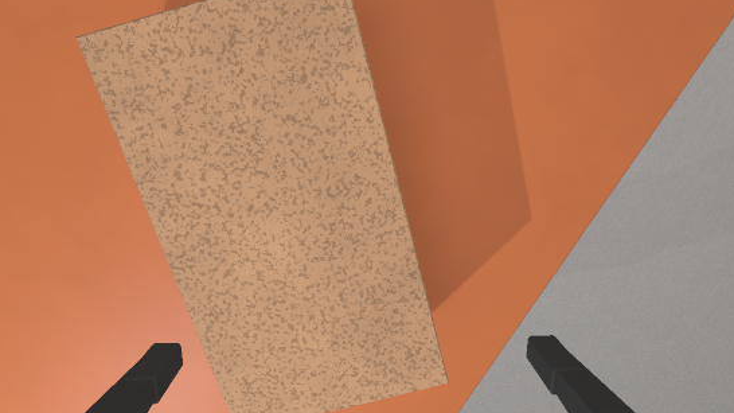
(1) i need the depth for the box near (273, 194)
(Unit: millimetres)
Solution: 197
(2) i need the depth for the spot at (79, 314)
(Unit: millimetres)
Solution: 285
(3) i need the depth for the spot at (394, 386)
(Unit: millimetres)
Solution: 224
(4) i need the depth for the spot at (125, 168)
(Unit: millimetres)
Solution: 262
(5) i need the depth for the spot at (546, 256)
(Unit: millimetres)
Solution: 285
(6) i need the depth for the spot at (198, 330)
(Unit: millimetres)
Solution: 213
